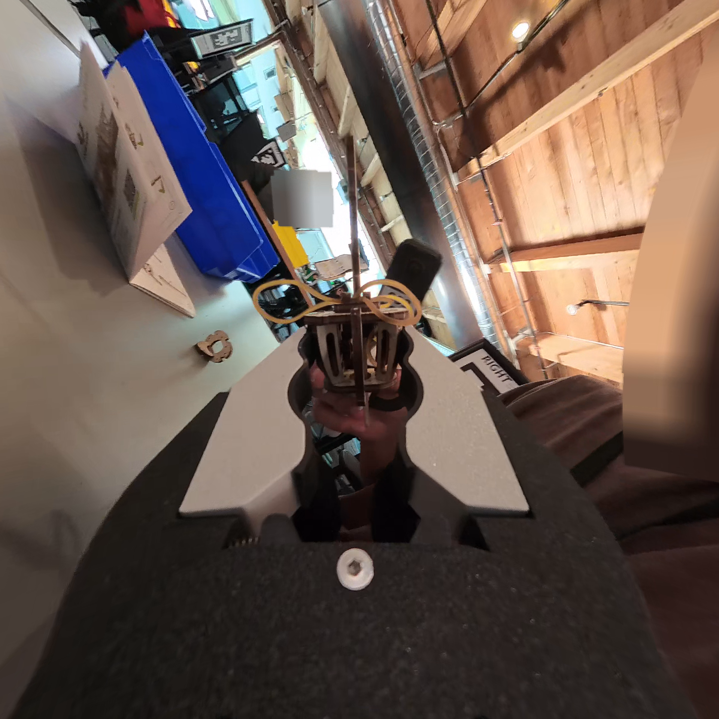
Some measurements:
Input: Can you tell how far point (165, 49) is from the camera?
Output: About 147cm
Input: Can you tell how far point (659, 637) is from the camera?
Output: About 18cm
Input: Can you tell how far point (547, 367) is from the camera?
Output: About 422cm
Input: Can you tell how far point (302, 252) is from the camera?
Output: About 180cm
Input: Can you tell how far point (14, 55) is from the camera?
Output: About 27cm
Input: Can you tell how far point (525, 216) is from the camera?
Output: About 356cm
